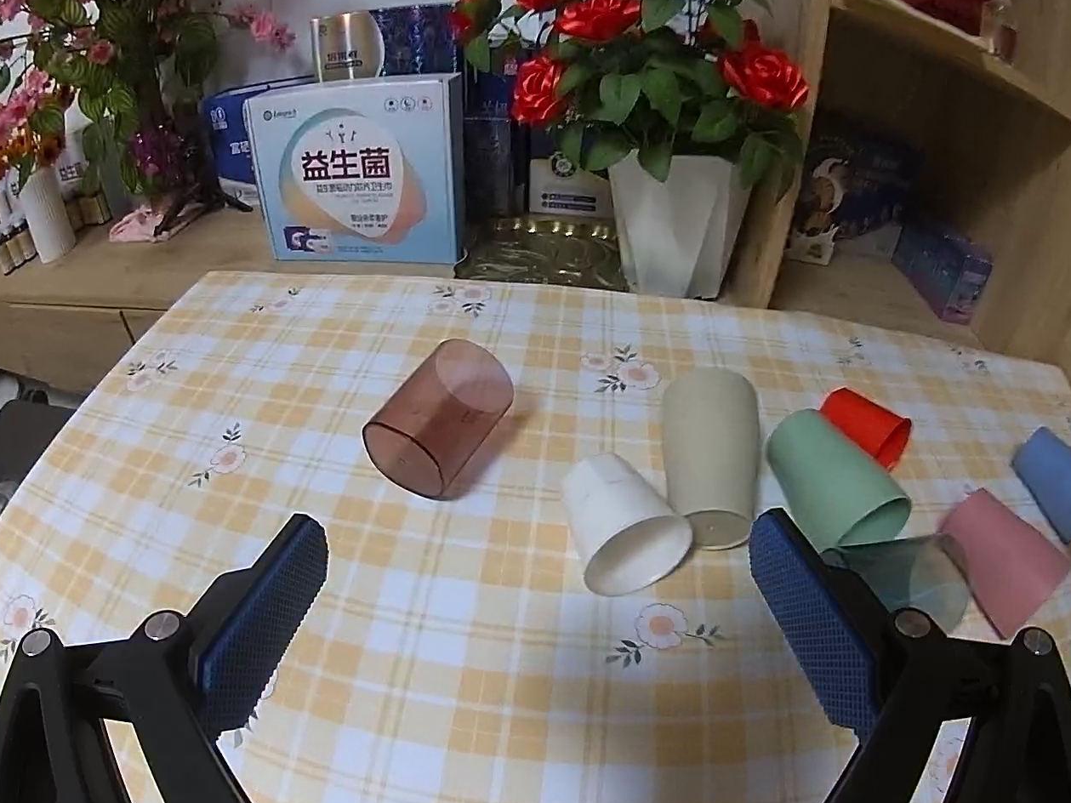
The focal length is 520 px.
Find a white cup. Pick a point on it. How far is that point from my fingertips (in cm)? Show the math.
Where the fingertips would meet: at (534, 500), depth ≈ 13.1 cm
White cup: at (635, 557), depth ≈ 29.4 cm
Ahead = object depth − fingertip depth = 29.4 − 13.1 = 16.3 cm
Right of the fingertips ≈ 6.0 cm
Down from the fingertips ≈ 8.1 cm
Straight-line distance = √(ahead² + right² + down²) = √(16.3² + 6.0² + 8.1²) = 19.2 cm
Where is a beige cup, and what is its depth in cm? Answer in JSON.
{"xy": [710, 423], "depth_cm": 32.2}
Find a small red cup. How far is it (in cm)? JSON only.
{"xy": [885, 435], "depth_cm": 31.4}
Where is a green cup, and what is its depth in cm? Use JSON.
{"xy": [843, 499], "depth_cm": 27.0}
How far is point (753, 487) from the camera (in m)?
0.30
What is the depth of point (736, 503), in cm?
28.4
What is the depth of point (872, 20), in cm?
33.8
